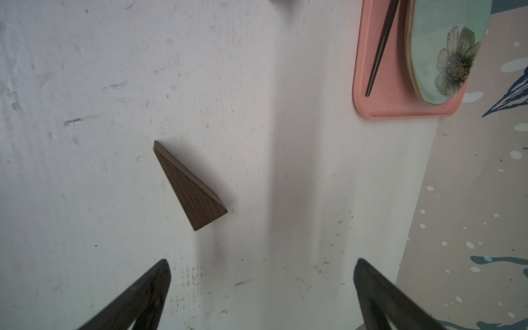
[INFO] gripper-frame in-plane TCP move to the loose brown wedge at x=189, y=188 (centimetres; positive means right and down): (-4.8, -2.1)
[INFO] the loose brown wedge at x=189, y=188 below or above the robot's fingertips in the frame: above
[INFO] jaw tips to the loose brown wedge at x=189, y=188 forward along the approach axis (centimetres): 3.8
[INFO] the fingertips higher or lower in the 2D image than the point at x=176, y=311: higher
